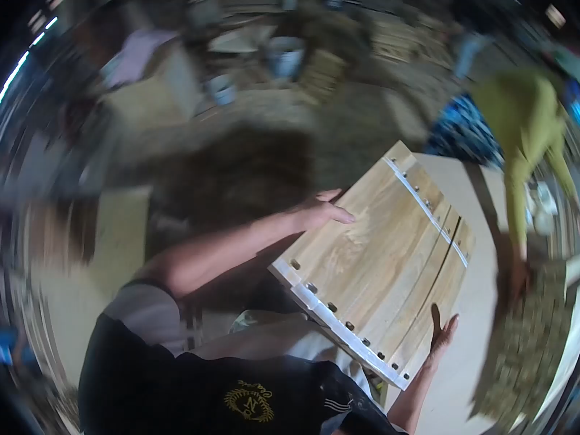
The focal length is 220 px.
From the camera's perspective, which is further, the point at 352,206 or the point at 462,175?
the point at 462,175

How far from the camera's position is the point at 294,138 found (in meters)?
1.460

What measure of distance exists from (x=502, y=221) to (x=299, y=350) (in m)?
0.740

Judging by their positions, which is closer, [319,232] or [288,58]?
[319,232]

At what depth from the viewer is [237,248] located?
33.0 centimetres

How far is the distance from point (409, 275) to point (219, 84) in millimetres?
1819

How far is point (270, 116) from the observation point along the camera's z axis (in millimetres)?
1481

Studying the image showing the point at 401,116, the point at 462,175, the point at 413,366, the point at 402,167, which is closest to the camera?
the point at 413,366

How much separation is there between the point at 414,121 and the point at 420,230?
1.453 meters

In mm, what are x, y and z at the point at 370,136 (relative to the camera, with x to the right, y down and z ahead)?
(560, -570, 1417)

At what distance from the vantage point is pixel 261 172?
4.766ft

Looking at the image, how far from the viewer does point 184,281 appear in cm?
27.8

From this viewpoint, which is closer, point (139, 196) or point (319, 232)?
point (319, 232)

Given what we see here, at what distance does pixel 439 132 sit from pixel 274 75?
1314 millimetres

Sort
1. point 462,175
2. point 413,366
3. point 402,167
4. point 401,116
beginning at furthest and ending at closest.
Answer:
point 401,116
point 462,175
point 402,167
point 413,366

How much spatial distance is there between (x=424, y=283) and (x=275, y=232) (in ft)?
1.020

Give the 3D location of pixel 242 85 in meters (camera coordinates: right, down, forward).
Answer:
(-0.380, -1.027, 1.499)

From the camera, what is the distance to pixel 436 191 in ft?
1.571

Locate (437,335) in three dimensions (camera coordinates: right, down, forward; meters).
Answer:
(0.300, 0.243, 0.339)

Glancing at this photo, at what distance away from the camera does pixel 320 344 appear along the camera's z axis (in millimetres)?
338

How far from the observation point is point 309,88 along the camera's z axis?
1.510 metres

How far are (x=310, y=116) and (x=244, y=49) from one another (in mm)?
874

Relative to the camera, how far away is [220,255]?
320 millimetres
